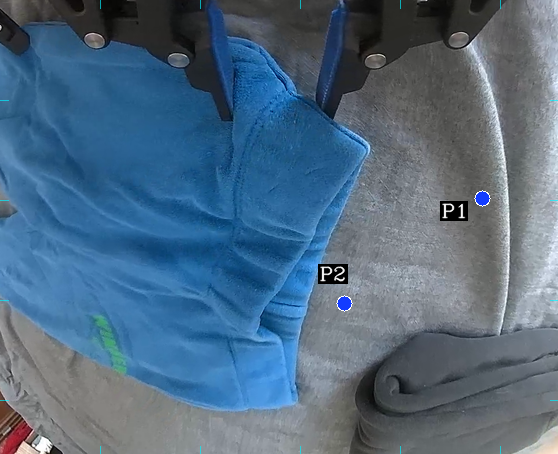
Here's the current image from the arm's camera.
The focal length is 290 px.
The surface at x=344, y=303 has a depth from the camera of one hundred seventy-seven millimetres.
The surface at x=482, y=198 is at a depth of one hundred twenty-six millimetres.
